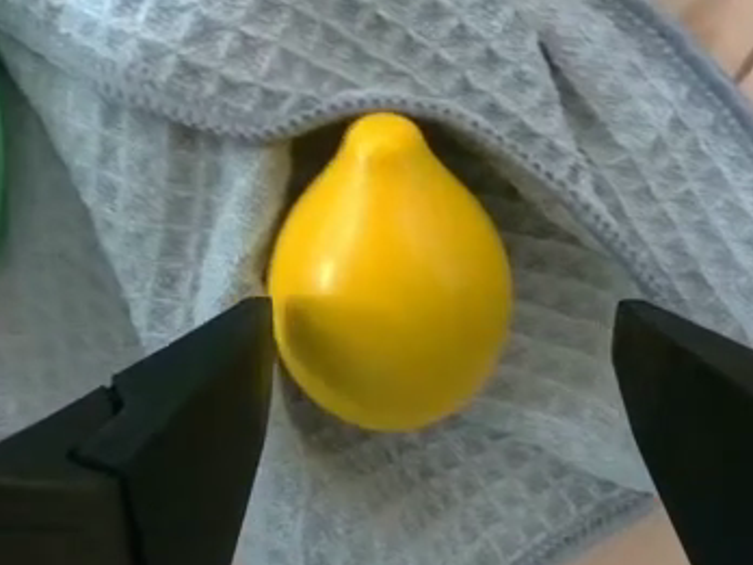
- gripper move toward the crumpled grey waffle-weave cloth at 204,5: Left by 4 centimeters, then up by 5 centimeters, then forward by 2 centimeters
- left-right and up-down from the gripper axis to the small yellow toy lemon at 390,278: Left by 1 centimeter, then up by 0 centimeters
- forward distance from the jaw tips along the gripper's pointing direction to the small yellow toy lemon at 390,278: 1 centimeter
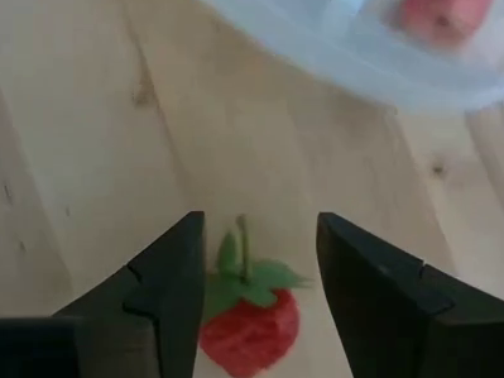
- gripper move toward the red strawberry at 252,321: Left by 0 centimeters, then down by 3 centimeters, then forward by 0 centimeters
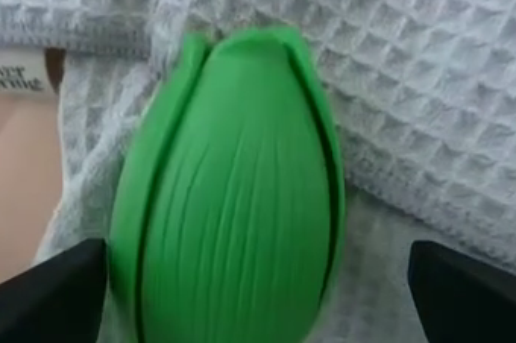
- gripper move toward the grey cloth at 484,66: Right by 5 centimeters, then up by 4 centimeters, then forward by 1 centimeter
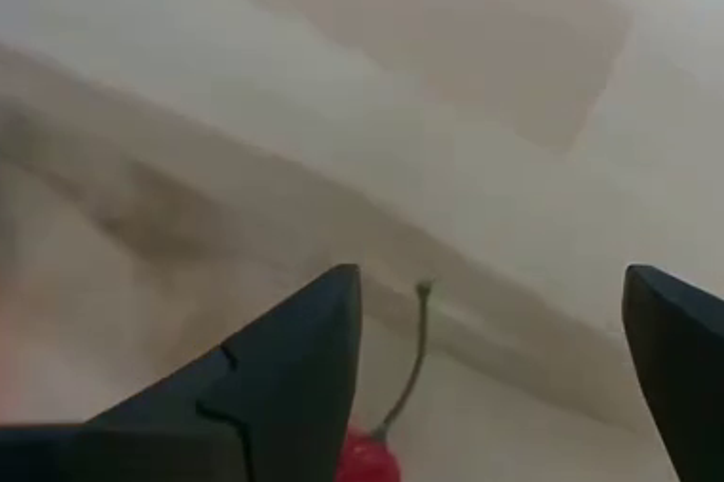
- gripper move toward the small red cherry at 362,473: Left by 3 centimeters, then down by 5 centimeters, then forward by 0 centimeters
